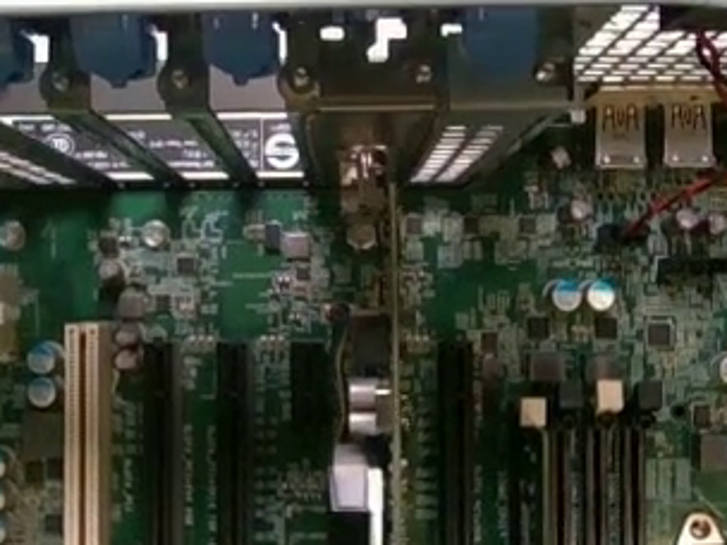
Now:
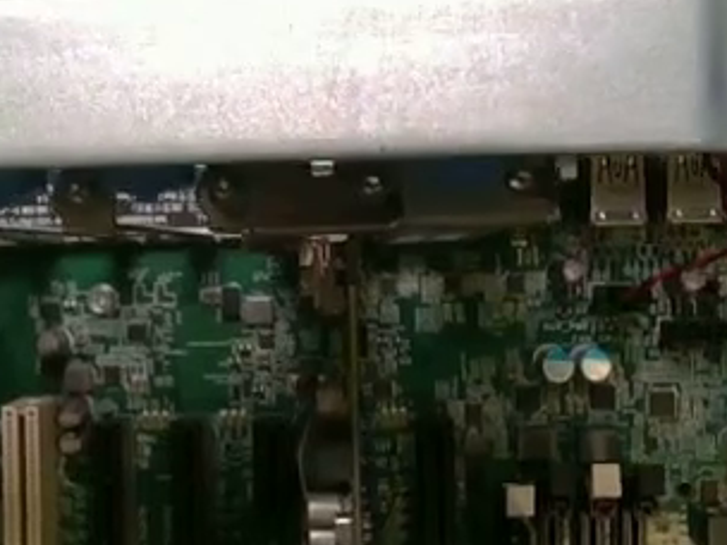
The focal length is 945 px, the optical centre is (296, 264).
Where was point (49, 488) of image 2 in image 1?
[104, 402]
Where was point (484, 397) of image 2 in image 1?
[499, 327]
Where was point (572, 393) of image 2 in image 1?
[579, 323]
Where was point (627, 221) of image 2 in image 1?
[629, 164]
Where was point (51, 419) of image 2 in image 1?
[109, 338]
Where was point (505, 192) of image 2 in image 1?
[532, 82]
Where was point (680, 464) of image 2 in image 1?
[675, 390]
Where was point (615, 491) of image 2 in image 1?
[617, 404]
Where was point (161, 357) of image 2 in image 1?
[207, 287]
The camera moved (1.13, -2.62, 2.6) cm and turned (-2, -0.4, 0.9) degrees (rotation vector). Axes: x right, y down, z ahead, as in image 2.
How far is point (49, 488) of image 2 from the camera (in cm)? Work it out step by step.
Same point in image 1: (104, 402)
Lens distortion: small
Corrected for the turn = (104, 402) rotated by (2, 0.4, -0.9) degrees = (114, 371)
Shift in y = 371 - 488 = -117 px
Pixels from centre = 371 - 264 = 107 px
Depth = (focal length * move down - pixels from centre * move ahead) / shift = (945 * (-2.62) - 107 * 2.6) / (-117) = (-2475.9 - 278.2) / (-117) = -2754.1 / (-117) = 23.5 cm
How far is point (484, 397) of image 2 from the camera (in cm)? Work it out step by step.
Same point in image 1: (499, 327)
Lens distortion: small
Corrected for the turn = (499, 327) rotated by (2, 0.4, -0.9) degrees = (506, 291)
Shift in y = 291 - 397 = -106 px
Pixels from centre = 291 - 264 = 27 px
Depth = (focal length * move down - pixels from centre * move ahead) / shift = (945 * (-2.62) - 27 * 2.6) / (-106) = (-2475.9 - 70.2) / (-106) = -2546.1 / (-106) = 24.0 cm
